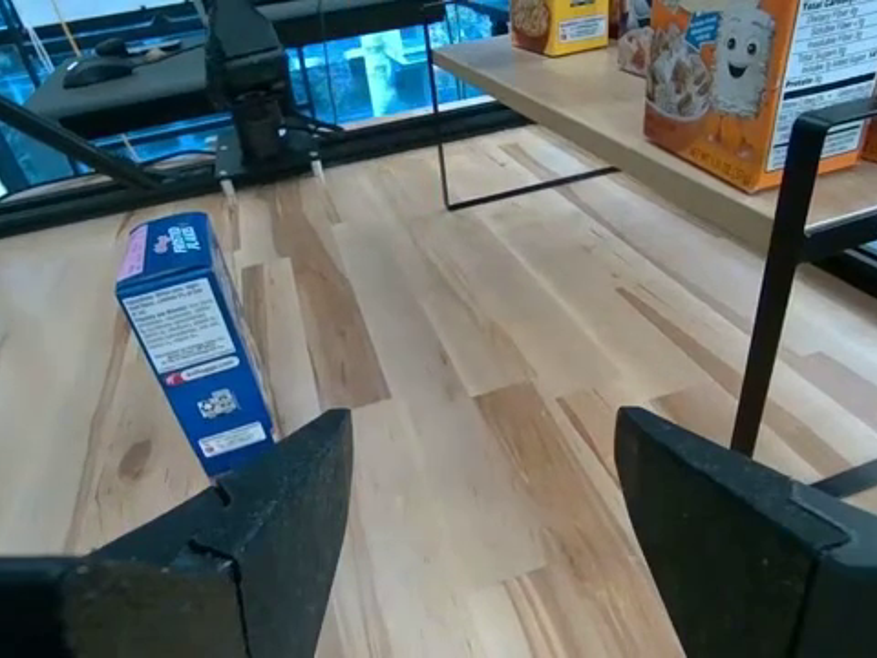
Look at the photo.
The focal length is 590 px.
[request] Which way is the shelf leg at pixel 770,313 from the fingertips, left or right, and how far? Report lengths in centimetres.
[reply] Right 10.0 centimeters
[request] How far is the shelf leg at pixel 770,313 in front of your fingers, counting only the gripper's forward direction? Report lengths in centimetres.
[reply] ~8.9 centimeters
